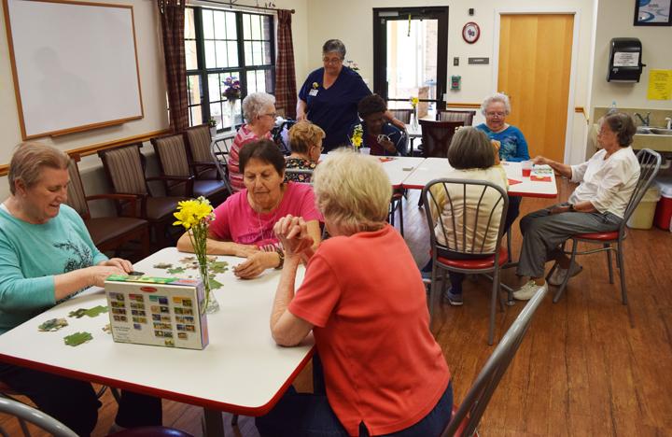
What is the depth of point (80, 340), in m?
1.722
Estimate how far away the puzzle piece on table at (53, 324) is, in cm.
181.3
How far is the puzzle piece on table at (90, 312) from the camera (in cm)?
189.4
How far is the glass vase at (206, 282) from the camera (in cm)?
183.5
